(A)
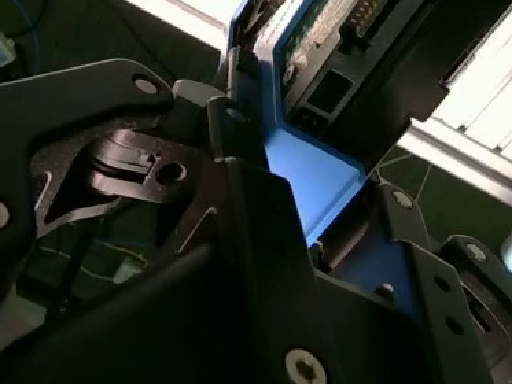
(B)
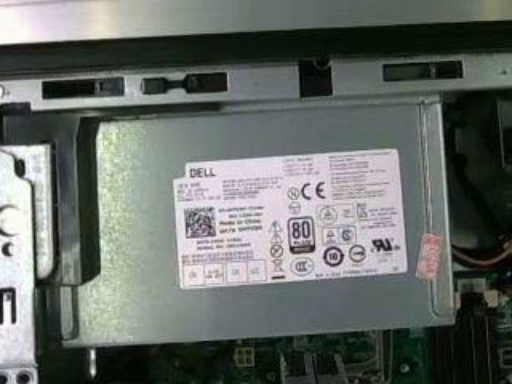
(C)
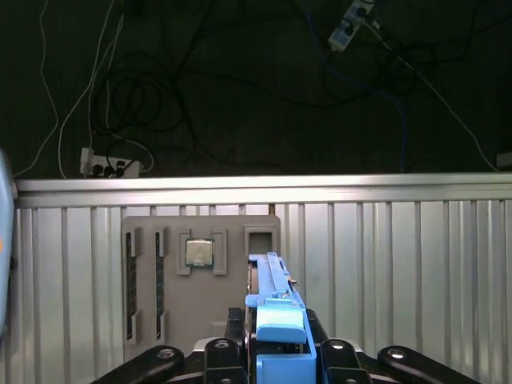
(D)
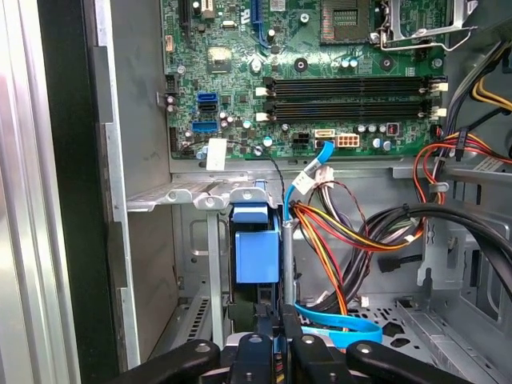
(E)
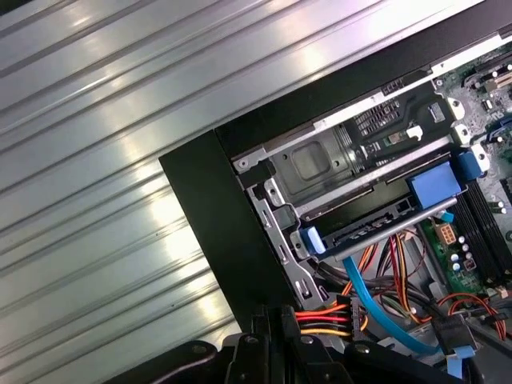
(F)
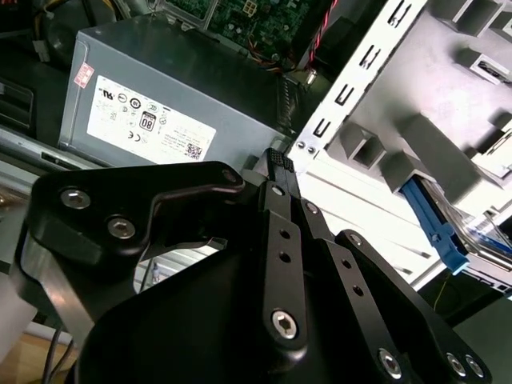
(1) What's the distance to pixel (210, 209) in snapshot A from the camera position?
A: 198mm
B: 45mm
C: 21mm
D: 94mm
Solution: D: 94mm
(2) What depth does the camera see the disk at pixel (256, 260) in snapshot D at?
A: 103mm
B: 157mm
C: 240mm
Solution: B: 157mm
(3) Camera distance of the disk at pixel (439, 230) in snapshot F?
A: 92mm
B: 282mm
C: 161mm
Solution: B: 282mm
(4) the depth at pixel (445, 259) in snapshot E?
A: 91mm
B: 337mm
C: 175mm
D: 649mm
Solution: B: 337mm
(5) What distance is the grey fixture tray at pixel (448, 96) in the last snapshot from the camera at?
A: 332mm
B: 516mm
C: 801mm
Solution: A: 332mm
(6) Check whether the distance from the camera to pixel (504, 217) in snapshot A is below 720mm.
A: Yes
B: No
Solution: B: No
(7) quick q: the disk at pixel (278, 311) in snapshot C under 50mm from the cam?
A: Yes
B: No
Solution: B: No
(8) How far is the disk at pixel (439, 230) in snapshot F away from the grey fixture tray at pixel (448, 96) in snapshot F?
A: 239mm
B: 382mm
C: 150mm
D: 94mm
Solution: C: 150mm
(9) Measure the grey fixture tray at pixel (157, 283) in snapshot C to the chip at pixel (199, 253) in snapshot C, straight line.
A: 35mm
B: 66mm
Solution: B: 66mm
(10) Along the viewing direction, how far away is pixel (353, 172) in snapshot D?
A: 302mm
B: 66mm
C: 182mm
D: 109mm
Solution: A: 302mm
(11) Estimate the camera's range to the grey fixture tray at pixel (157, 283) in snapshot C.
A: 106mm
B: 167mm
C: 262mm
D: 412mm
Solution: D: 412mm
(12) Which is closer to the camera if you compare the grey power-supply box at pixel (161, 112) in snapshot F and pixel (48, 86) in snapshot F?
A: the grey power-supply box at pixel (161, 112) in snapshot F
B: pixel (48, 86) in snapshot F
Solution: A: the grey power-supply box at pixel (161, 112) in snapshot F
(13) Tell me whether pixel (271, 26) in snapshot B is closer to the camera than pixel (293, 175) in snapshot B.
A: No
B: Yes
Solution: A: No
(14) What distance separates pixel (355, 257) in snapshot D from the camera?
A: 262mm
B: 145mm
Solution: A: 262mm
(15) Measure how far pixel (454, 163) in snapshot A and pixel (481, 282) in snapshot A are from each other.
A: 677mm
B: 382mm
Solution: B: 382mm
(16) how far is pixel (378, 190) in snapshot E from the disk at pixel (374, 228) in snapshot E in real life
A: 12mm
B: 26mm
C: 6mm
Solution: B: 26mm
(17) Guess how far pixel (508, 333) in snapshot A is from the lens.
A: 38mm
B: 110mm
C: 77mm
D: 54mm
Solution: B: 110mm
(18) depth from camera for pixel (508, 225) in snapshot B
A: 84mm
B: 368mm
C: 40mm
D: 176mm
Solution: B: 368mm
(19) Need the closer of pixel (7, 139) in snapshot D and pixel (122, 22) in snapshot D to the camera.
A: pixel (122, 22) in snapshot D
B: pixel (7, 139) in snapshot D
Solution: B: pixel (7, 139) in snapshot D
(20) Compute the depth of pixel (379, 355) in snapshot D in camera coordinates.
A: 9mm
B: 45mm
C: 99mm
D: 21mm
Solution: C: 99mm
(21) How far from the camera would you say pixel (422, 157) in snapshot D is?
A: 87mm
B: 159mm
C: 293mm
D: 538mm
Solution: C: 293mm
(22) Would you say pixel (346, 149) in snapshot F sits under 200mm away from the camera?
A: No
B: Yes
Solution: A: No
